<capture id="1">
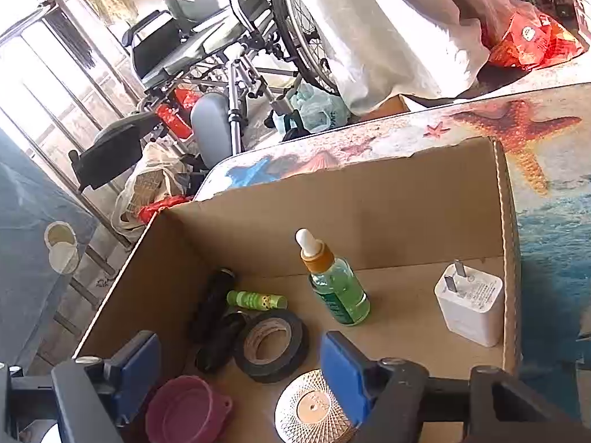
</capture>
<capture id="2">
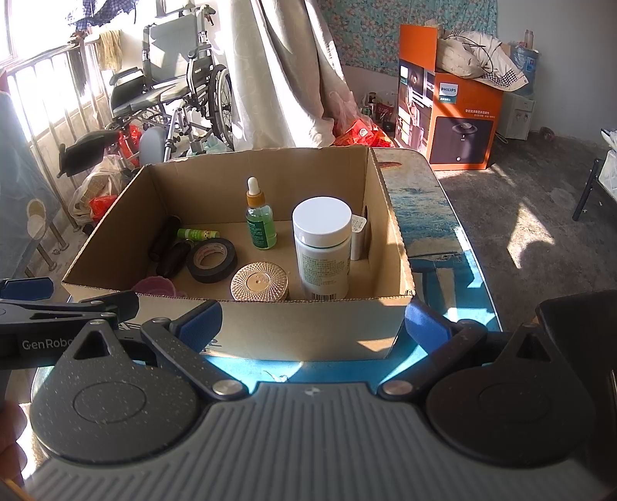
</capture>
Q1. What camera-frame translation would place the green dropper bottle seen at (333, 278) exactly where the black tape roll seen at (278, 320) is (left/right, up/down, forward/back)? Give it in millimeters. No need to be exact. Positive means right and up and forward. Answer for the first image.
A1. -35, -43, 64

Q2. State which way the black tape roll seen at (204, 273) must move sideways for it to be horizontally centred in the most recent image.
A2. right

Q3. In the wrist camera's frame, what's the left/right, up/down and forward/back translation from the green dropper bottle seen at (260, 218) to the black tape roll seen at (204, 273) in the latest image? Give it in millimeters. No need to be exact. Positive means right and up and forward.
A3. -69, -68, -10

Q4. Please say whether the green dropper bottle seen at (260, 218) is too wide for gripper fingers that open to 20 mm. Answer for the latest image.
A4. Yes

